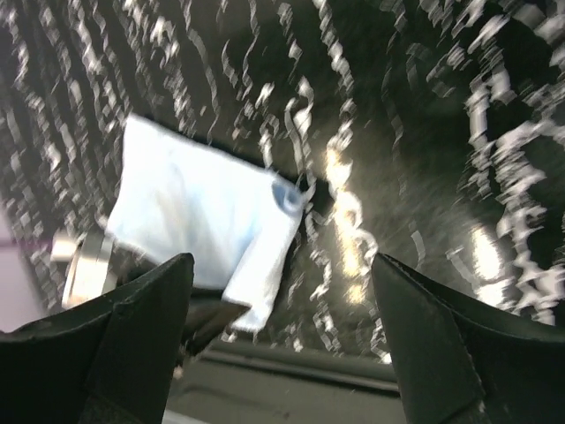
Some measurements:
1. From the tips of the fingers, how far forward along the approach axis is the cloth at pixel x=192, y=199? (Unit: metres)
About 0.194m.
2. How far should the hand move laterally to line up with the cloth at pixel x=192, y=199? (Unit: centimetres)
10.6cm left.
